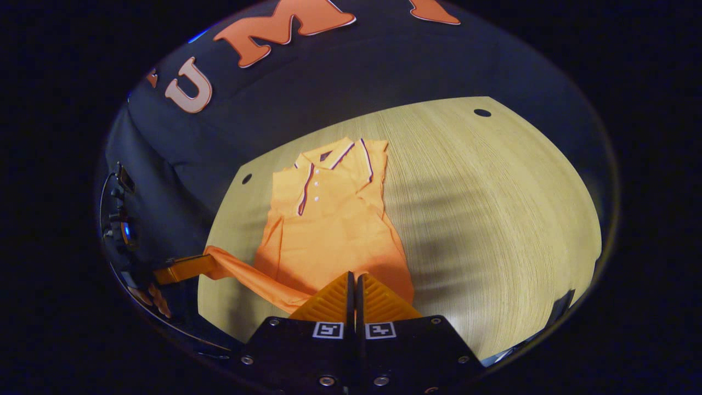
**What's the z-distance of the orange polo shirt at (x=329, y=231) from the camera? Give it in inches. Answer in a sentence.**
Measured from the camera, the orange polo shirt at (x=329, y=231) is 11.2 in away.

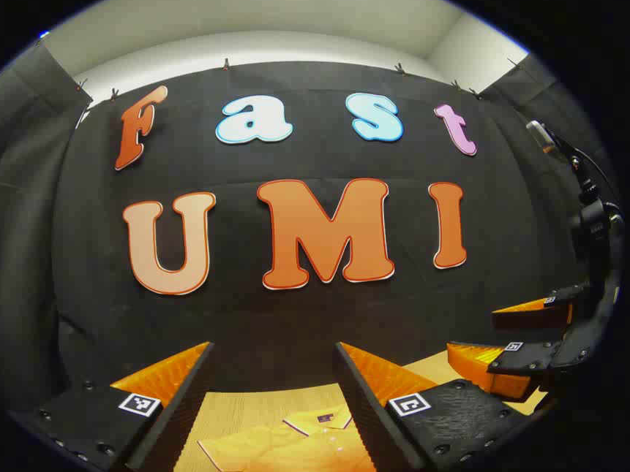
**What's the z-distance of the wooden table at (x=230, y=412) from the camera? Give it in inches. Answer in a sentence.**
Measured from the camera, the wooden table at (x=230, y=412) is 17.1 in away.

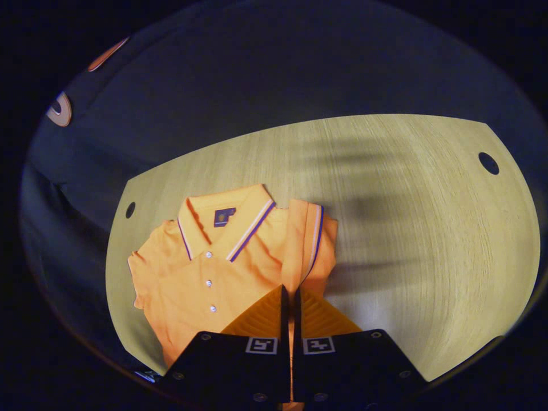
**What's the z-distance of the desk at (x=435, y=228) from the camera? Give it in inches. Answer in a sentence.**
Measured from the camera, the desk at (x=435, y=228) is 6.1 in away.

